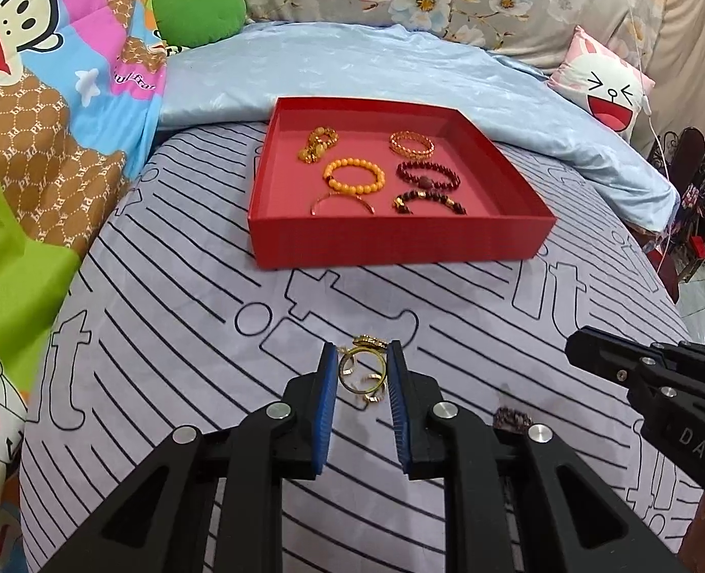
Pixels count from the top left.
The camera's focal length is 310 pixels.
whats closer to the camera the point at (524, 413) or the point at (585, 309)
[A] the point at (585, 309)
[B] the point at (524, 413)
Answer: B
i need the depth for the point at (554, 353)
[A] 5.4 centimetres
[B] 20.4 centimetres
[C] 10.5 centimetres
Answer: B
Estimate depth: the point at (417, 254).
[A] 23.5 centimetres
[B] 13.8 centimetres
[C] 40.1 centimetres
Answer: A
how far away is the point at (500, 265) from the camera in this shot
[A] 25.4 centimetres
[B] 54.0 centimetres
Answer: A
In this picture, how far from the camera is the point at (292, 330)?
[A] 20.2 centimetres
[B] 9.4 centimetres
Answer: A
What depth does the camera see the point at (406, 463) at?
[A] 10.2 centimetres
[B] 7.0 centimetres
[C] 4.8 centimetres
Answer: B
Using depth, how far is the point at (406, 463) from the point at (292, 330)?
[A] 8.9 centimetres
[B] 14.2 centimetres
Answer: B
